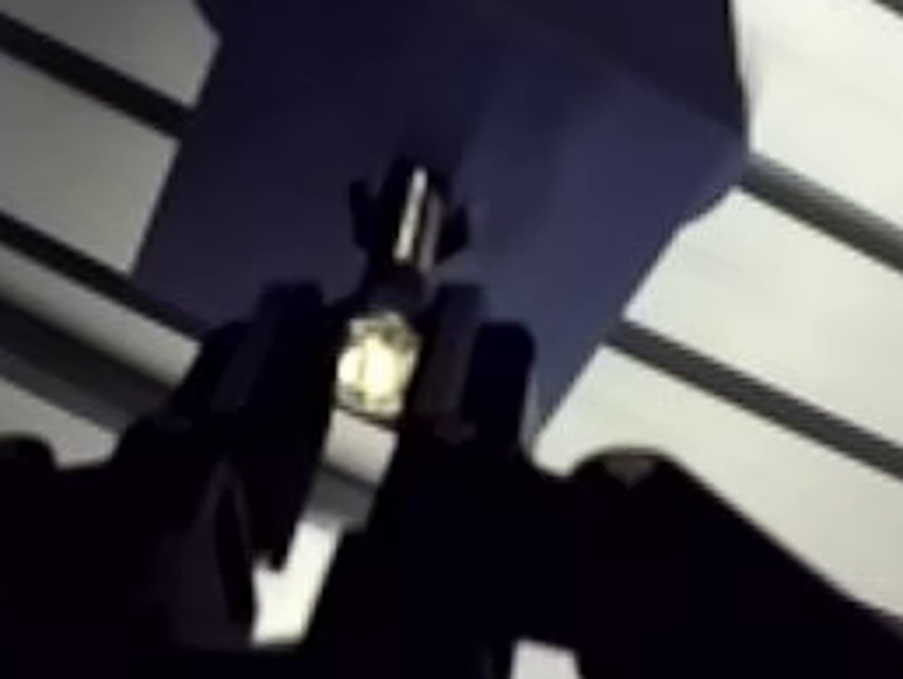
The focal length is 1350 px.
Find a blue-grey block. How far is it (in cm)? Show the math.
Pixel: (477, 29)
Edges: (223, 41), (735, 173)
Size in pixels = √((735 - 223)² + (173 - 41)²) = 529 px
Real size ≈ 7.8 cm
Distance = focal length × real size / size in pixels = 1350 × 7.8 / 529 = 19.9 cm
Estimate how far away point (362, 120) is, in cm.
19.6
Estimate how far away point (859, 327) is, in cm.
29.6
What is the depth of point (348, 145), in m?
0.20
